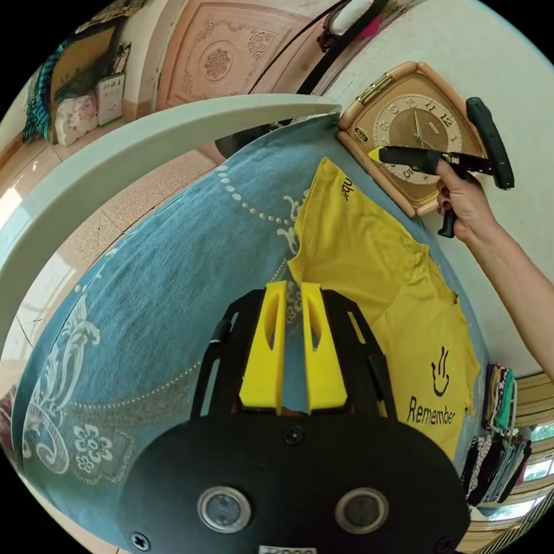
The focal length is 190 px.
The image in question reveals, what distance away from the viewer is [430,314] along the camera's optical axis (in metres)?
0.40

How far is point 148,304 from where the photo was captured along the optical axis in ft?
0.54

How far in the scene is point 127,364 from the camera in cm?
13.5

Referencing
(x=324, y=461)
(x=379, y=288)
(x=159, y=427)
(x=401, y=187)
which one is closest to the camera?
(x=324, y=461)

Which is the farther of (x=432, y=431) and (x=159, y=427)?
(x=432, y=431)

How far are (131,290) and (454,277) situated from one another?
1.05 metres

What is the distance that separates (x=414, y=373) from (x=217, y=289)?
16.07 inches

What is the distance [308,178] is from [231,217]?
0.19 m

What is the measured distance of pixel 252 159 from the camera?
0.29 meters

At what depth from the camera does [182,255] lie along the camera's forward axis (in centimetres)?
19.4

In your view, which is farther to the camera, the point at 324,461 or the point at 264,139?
the point at 264,139

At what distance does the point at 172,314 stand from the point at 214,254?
0.08 metres

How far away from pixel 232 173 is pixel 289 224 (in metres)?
0.12

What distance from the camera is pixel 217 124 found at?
15.9 centimetres

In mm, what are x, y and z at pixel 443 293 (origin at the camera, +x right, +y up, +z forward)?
(550, -45, 485)

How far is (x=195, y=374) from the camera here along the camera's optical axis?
0.16 metres

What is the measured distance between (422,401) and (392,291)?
268 mm

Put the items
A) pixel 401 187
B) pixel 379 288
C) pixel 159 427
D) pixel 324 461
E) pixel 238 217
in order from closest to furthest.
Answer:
1. pixel 324 461
2. pixel 159 427
3. pixel 238 217
4. pixel 379 288
5. pixel 401 187

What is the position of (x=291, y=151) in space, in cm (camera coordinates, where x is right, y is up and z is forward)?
(2.6, 25.8, 34.8)

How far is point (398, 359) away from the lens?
0.935 feet

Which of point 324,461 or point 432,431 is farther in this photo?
point 432,431

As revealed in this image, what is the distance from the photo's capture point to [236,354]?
0.249 feet

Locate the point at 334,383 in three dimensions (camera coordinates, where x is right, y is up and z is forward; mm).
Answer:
(21, -39, 62)
